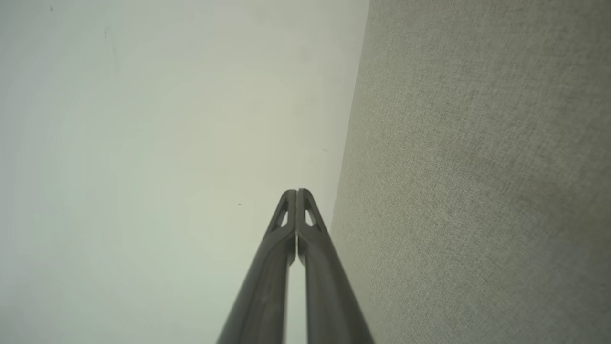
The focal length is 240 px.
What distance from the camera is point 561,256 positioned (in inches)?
4.26
